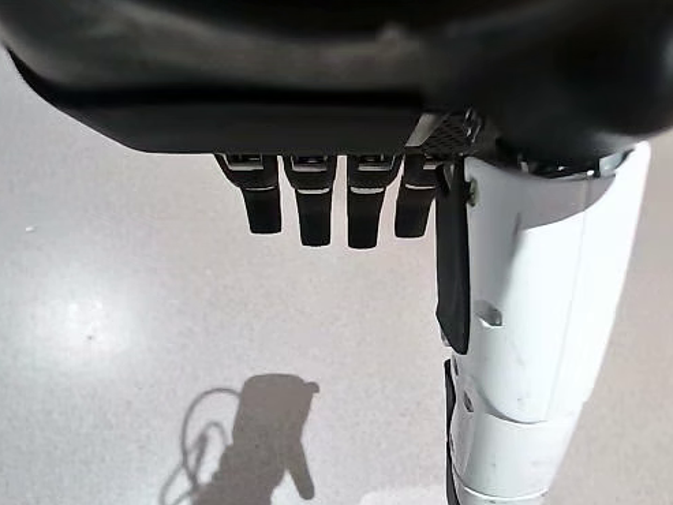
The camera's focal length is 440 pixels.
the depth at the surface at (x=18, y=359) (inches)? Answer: 22.4 inches
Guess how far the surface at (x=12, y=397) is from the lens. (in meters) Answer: 0.544 meters
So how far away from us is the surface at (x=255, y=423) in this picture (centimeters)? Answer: 58.2 centimeters
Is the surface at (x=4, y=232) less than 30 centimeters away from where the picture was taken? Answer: No
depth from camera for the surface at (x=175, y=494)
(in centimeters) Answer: 51.9 centimeters
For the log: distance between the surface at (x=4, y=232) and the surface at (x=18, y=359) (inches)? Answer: 7.9 inches
